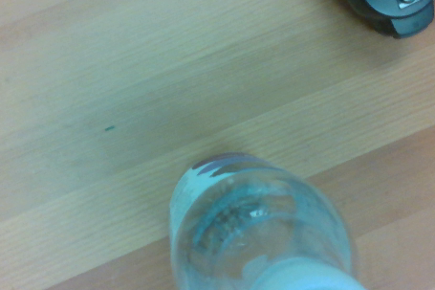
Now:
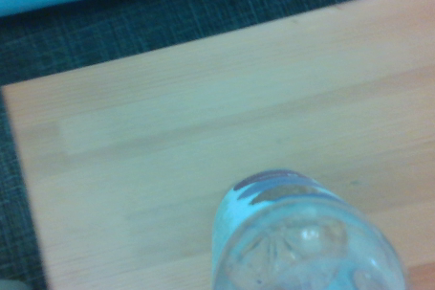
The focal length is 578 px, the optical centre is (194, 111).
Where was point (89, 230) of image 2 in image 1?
out of view
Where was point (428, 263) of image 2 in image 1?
hidden
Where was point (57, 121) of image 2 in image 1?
out of view
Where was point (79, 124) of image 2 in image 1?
out of view
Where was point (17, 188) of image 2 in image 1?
out of view
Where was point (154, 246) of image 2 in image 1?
out of view
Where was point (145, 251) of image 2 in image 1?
out of view
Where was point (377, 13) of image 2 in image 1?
out of view
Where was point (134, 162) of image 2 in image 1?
out of view
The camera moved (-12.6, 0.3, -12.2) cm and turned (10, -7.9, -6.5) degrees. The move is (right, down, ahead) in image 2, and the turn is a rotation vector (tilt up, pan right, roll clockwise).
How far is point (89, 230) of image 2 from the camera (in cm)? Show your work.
Match in image 1: out of view, so can't triangulate
Estimated depth ≈ 45.3 cm
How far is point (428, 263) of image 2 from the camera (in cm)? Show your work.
Match in image 1: hidden, so can't triangulate
Estimated depth ≈ 44.1 cm
